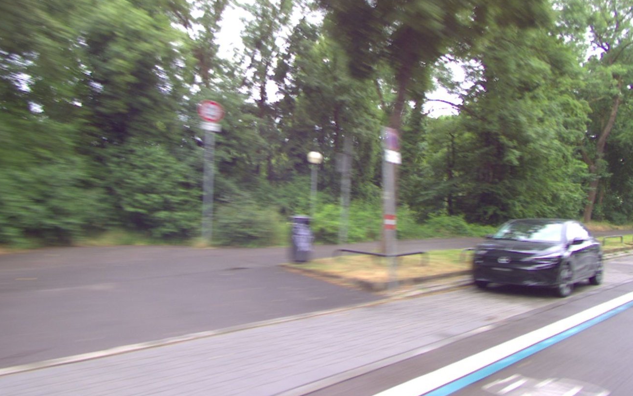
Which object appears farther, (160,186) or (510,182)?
(510,182)

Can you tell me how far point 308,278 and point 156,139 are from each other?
38.7 ft

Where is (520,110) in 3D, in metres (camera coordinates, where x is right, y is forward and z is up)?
(10.10, 25.83, 4.20)

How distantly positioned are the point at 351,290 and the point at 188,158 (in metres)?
12.6

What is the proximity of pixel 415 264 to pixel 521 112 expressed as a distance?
14787 mm

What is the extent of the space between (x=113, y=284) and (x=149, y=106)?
1358cm

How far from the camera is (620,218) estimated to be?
4704 cm

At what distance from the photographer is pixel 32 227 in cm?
1252

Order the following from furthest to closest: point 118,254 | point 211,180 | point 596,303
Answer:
1. point 211,180
2. point 118,254
3. point 596,303

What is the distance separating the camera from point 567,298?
30.8ft

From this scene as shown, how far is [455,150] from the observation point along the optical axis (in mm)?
33793

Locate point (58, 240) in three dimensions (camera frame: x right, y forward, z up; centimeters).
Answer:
(-772, 1357, -122)

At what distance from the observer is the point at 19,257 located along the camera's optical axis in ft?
32.0

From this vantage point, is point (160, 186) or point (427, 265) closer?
point (427, 265)

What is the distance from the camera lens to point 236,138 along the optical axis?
884 inches

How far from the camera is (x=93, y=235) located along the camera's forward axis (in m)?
16.0

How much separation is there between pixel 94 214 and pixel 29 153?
2.96 meters

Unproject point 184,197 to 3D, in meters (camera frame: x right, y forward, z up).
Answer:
(-5.16, 18.27, 0.01)

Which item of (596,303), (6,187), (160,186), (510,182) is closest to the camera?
(596,303)

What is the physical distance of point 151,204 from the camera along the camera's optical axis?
56.6 feet

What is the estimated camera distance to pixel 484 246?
1006 cm

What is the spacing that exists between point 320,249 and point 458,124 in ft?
64.4

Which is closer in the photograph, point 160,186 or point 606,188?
point 160,186
